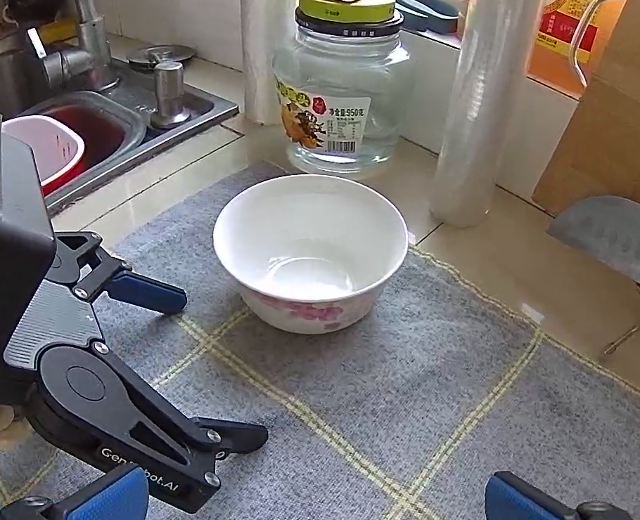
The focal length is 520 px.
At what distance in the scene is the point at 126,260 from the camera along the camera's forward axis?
34.5 centimetres

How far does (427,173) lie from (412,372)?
209mm

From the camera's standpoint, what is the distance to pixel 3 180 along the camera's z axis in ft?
0.476

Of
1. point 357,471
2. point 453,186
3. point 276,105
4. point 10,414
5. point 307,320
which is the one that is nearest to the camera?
point 10,414

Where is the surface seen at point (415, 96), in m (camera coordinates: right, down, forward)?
(0.083, -0.146, 0.447)

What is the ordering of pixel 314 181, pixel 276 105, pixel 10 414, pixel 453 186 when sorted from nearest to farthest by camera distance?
1. pixel 10 414
2. pixel 314 181
3. pixel 453 186
4. pixel 276 105

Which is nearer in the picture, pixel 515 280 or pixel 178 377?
pixel 178 377

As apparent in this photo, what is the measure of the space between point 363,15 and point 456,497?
0.312 meters

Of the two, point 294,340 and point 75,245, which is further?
point 294,340

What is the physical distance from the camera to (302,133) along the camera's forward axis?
0.405m

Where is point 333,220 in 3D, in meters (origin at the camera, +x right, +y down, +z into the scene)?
(0.009, -0.025, 0.337)

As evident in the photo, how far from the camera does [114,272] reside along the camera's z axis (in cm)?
26.4

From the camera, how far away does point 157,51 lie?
0.590 metres

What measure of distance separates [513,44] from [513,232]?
0.502 feet

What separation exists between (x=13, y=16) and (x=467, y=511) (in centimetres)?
94.4

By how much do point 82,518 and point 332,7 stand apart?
0.346 metres

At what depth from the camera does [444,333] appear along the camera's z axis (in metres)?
0.310

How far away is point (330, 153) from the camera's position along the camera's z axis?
0.408 m

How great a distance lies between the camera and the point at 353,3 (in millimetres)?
341

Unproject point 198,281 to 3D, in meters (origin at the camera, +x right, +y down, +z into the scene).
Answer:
(-0.078, 0.013, 0.334)

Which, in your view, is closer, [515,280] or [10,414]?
[10,414]

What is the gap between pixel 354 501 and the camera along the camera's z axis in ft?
0.765

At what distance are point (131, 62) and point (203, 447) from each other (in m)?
0.529
